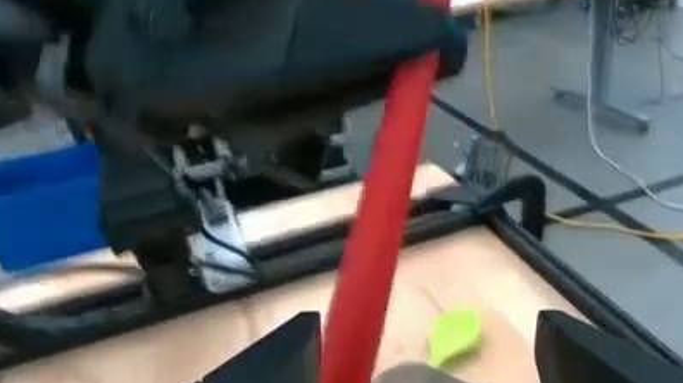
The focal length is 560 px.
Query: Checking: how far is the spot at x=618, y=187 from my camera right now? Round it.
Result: Looks like 2.33 m.
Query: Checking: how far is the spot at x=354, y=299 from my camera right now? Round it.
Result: Looks like 0.11 m.
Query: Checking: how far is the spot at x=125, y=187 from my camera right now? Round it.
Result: Looks like 0.52 m.
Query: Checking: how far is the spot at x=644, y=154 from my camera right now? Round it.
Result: Looks like 2.56 m.
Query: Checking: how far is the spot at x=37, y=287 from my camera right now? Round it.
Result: Looks like 0.68 m.
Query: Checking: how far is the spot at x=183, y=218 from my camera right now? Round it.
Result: Looks like 0.55 m.
